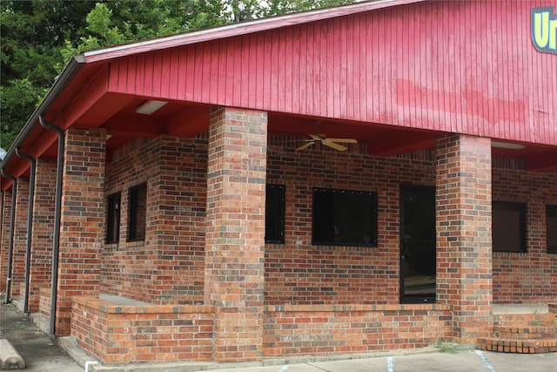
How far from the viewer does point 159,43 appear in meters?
7.92

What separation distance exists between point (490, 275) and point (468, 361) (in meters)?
1.73

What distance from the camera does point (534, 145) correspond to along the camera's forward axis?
11.4m

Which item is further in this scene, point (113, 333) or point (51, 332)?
point (51, 332)

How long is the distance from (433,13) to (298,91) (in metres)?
2.85

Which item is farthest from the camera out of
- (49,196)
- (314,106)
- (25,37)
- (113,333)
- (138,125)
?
(25,37)

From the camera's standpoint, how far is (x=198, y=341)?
8078mm

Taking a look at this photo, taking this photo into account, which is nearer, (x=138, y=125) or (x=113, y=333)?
(x=113, y=333)

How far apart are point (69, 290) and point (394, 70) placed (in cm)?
590

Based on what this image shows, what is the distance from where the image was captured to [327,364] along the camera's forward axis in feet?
27.8

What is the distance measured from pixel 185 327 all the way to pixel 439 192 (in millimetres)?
4685

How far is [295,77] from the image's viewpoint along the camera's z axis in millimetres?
8984

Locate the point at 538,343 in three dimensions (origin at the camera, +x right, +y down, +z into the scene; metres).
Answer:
(3.81, 2.31, 9.62)

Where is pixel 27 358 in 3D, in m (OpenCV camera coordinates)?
(-3.40, 2.33, 8.88)

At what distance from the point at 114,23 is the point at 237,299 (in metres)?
19.9

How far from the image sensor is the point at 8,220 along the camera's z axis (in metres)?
18.7

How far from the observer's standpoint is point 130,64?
7.98 m

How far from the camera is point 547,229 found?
14.7 metres

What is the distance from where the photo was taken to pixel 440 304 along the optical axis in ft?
32.5

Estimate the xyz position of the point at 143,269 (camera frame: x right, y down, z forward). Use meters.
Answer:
(-2.39, 1.47, 11.59)

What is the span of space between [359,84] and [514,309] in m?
5.47

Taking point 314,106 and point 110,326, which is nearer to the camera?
point 110,326

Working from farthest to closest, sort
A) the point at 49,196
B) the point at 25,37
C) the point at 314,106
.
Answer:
the point at 25,37
the point at 49,196
the point at 314,106
